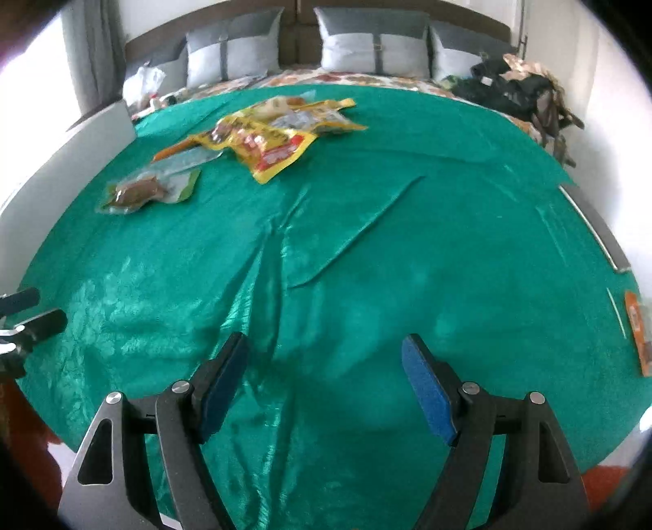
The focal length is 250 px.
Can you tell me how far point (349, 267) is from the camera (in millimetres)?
155

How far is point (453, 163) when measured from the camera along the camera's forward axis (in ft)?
0.77

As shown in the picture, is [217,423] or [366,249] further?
[366,249]

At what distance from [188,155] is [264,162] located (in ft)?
0.40

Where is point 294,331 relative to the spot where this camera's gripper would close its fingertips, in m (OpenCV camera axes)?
(-0.016, -0.004, 0.002)

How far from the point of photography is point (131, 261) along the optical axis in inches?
6.52

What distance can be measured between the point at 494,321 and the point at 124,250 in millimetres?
292

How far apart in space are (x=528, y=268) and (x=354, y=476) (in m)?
0.19

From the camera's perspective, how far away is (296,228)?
177 mm

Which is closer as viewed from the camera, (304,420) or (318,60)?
(304,420)

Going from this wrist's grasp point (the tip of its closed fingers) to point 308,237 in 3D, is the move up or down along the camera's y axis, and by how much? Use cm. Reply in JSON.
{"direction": "up", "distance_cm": 5.9}

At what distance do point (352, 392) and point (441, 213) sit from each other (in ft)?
0.49

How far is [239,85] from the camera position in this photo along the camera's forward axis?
847 mm

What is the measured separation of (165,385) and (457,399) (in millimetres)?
141

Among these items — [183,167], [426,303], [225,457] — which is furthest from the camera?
[183,167]

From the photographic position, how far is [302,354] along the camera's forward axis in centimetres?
12.3

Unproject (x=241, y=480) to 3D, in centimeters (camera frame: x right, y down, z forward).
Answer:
(-3.8, 9.9, 8.3)

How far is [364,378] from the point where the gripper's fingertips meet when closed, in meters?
0.03

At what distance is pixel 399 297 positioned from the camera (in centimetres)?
14.1

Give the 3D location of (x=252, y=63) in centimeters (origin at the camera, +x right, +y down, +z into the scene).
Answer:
(-35.6, -104.5, 91.9)

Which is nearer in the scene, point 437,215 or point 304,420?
point 304,420

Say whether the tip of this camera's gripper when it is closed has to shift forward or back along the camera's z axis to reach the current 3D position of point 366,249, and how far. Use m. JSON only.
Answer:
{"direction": "forward", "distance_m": 0.033}

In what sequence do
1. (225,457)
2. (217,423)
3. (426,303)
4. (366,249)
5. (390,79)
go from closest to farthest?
(217,423)
(225,457)
(426,303)
(366,249)
(390,79)

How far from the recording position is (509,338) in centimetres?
11.8

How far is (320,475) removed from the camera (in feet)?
0.28

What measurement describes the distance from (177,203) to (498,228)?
291 mm

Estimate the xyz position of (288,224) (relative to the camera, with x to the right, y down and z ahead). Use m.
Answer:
(-0.025, -0.033, 0.179)
